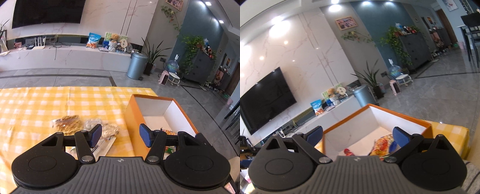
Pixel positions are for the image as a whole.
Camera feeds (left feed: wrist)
the orange box at (133, 119) vs the dark cabinet at (199, 67) farther = the dark cabinet
3D dist the spot at (211, 73) to the grey bin at (136, 65) = 11 ft
the white flat packet at (104, 146) camera distance = 1 ft
